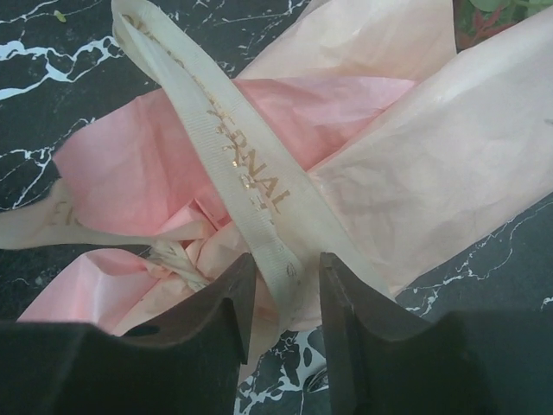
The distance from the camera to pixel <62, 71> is 9.2 in.
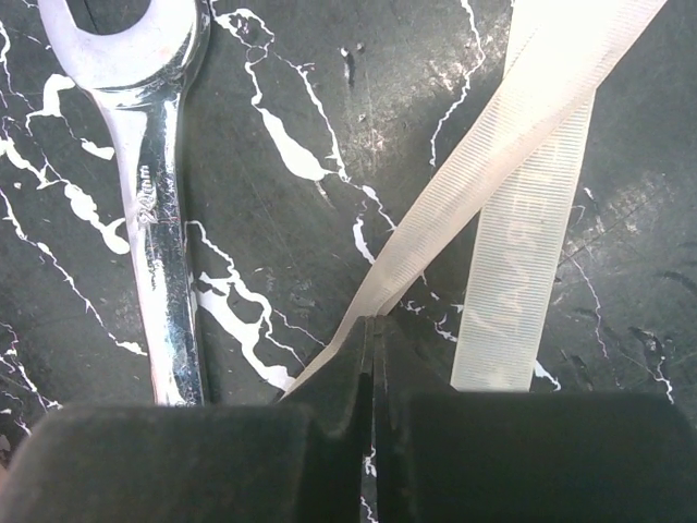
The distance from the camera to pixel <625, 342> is 5.5 in.
